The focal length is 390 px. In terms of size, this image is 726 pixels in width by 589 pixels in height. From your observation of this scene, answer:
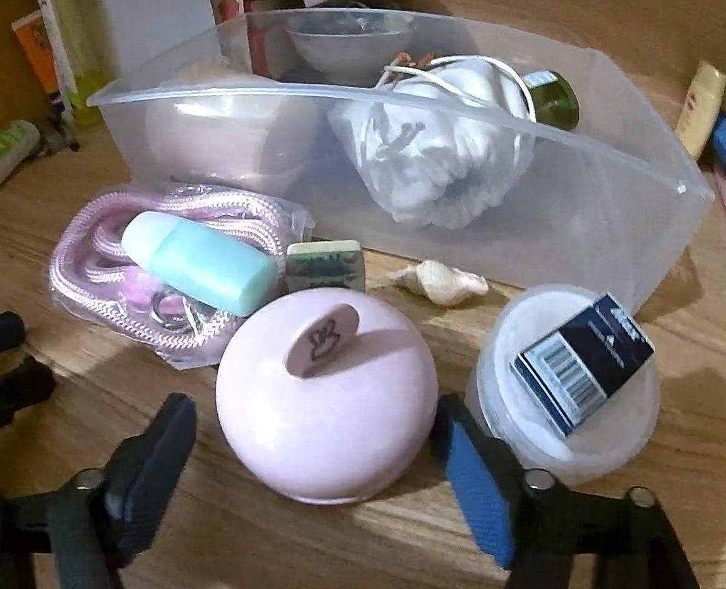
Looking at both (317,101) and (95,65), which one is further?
(95,65)

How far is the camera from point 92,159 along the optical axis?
0.774 ft

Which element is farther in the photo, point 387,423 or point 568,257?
point 568,257

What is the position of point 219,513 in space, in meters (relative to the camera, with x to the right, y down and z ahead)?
(-0.042, 0.068, 0.101)

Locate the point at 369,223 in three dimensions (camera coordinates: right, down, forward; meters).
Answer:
(0.003, -0.029, 0.159)

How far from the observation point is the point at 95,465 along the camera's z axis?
105 mm

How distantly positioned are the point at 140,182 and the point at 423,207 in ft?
0.472

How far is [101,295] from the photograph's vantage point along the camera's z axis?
0.123 meters

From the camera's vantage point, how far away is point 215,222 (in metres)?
0.154

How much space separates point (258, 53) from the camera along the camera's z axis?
253mm

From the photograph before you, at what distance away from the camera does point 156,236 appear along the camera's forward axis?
4.89 inches

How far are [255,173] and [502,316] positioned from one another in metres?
0.111

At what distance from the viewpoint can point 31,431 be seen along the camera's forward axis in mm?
108

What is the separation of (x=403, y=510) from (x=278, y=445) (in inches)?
1.94

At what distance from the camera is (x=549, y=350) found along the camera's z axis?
9.8cm

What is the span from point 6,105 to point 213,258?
37.2cm

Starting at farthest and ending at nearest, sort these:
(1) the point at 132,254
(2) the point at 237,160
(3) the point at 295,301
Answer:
(2) the point at 237,160, (1) the point at 132,254, (3) the point at 295,301

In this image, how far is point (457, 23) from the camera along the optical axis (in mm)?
200

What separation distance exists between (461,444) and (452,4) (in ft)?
1.144

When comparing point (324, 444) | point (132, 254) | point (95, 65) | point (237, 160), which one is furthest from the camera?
point (95, 65)

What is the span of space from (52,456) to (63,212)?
16.7cm

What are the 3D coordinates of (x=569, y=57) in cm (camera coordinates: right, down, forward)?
(13.8, -15.0, 19.0)

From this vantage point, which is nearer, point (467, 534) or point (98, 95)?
point (467, 534)
